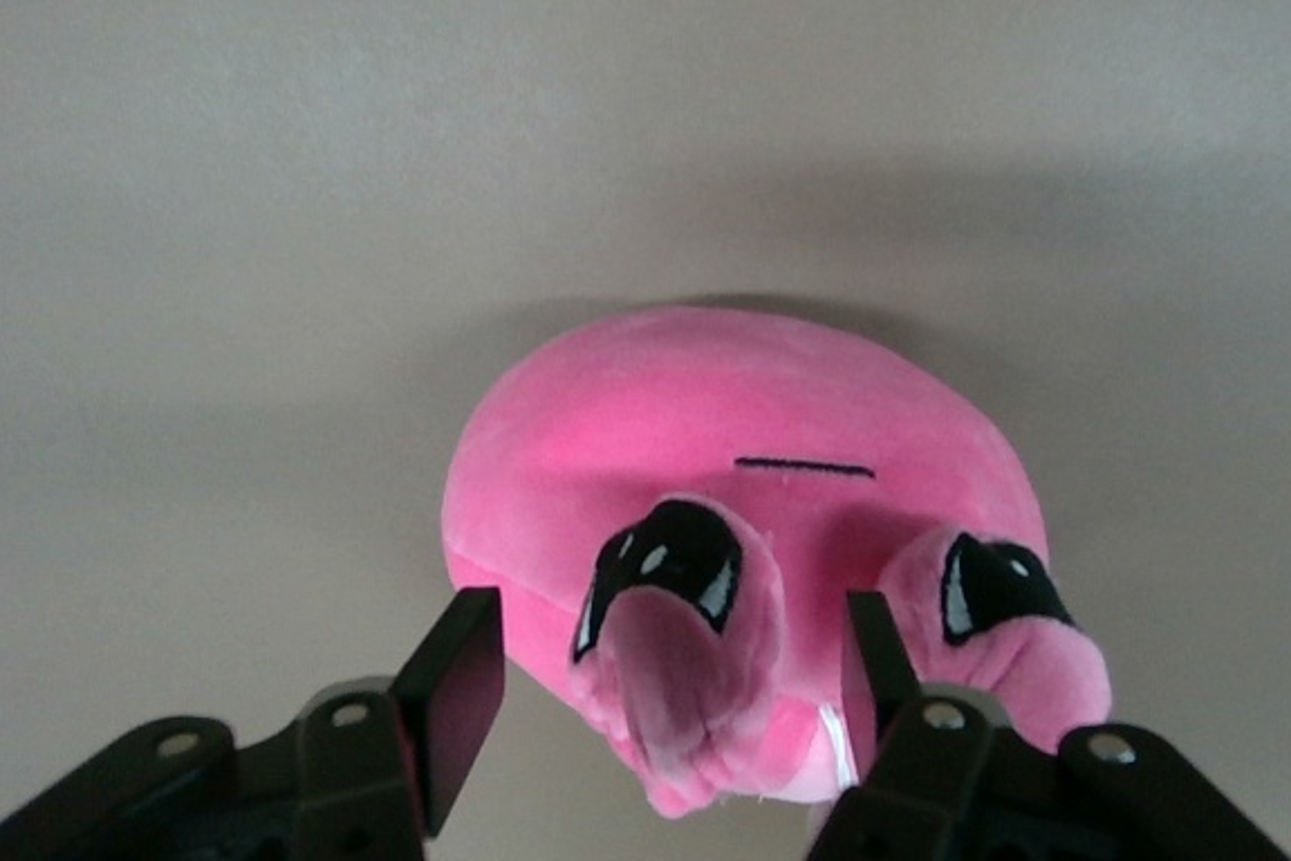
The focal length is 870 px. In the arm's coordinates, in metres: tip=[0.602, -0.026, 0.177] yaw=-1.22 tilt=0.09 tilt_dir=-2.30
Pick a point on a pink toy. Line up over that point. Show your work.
Pink toy: pixel (695, 563)
Where the gripper would land: (669, 661)
Error right in the picture ~ 0.005 m
Error up in the picture ~ 0.014 m
Picture right, in the arm's axes = (cos(yaw), sin(yaw)) = (cos(-1.22), sin(-1.22)) = (0.344, -0.939)
Picture up, in the arm's axes = (-sin(yaw), cos(yaw)) = (0.939, 0.344)
Move = error right * picture right + error up * picture up = 0.005 * (0.344, -0.939) + 0.014 * (0.939, 0.344) = (0.015, 0.000) m
Target = tip + move = (0.602, -0.026) + (0.015, 0.000) = (0.617, -0.026) m
Length of the move = sqrt(0.015**2 + 0.000**2) = 0.015 m
Lined up to begin with (within 0.02 m)? 0.015 < 0.02, so yes
